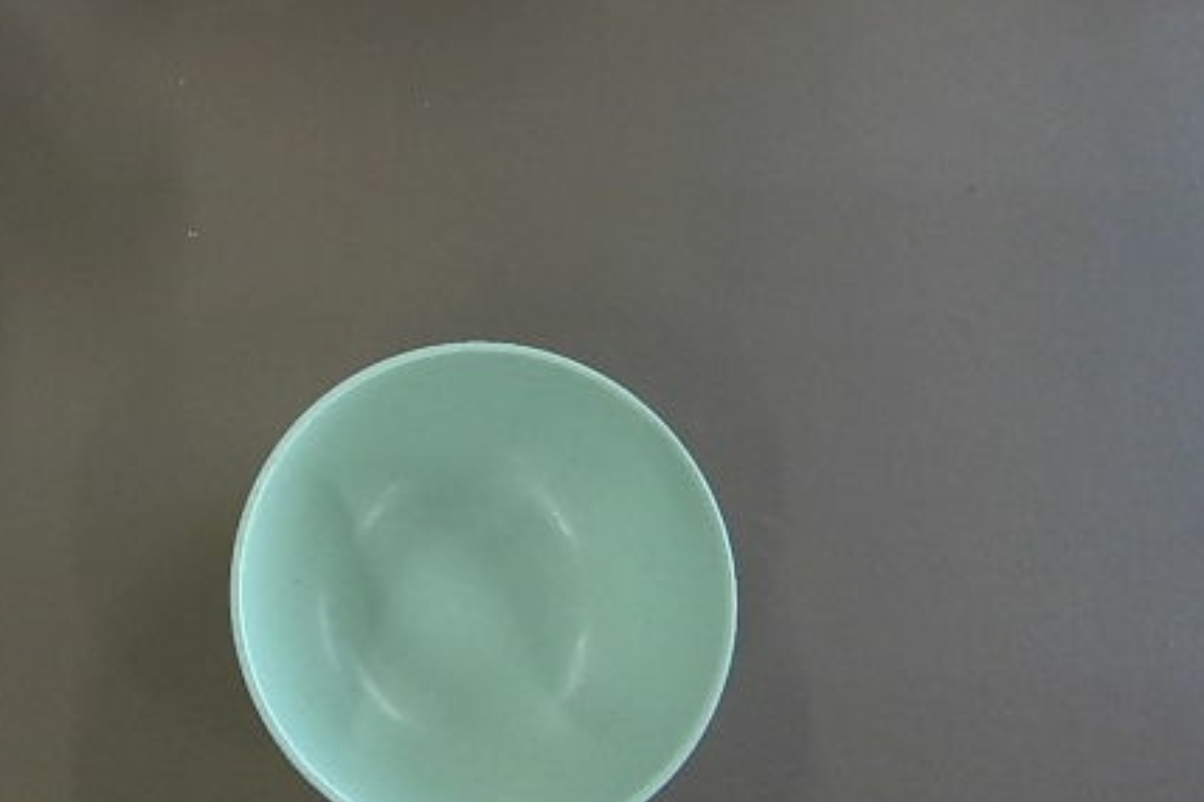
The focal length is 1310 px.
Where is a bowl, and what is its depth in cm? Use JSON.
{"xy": [485, 561], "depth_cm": 39.9}
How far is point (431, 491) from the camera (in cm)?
39.8
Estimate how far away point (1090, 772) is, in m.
0.409
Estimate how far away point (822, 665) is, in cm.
40.7
